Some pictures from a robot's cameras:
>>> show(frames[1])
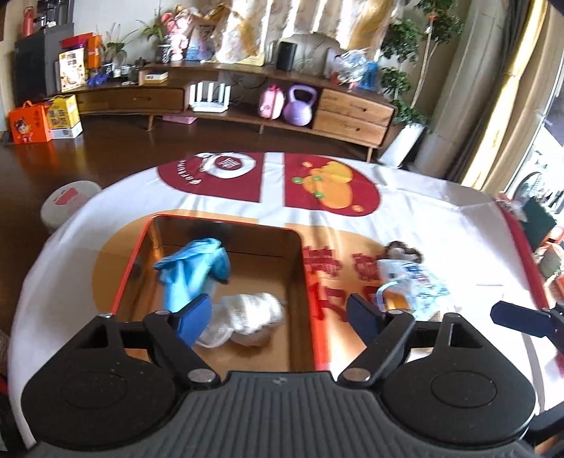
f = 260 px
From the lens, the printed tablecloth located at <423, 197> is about 0.58m away.
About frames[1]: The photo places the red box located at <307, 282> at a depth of 0.26m.
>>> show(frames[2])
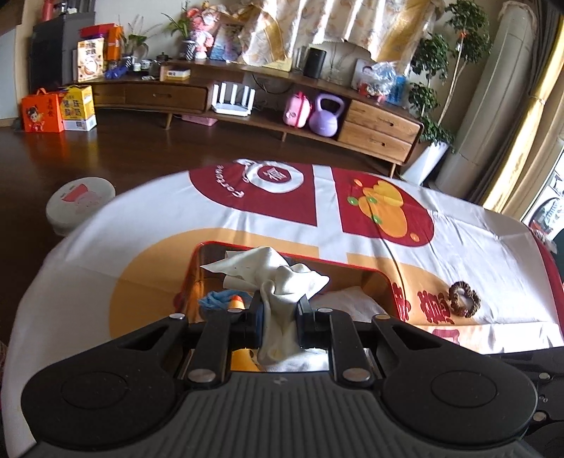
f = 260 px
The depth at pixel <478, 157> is 1.40m.
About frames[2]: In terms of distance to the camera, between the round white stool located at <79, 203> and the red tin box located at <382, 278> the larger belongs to the round white stool.
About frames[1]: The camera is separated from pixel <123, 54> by 1.37m.
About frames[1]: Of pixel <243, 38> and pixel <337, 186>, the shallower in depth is pixel <337, 186>.
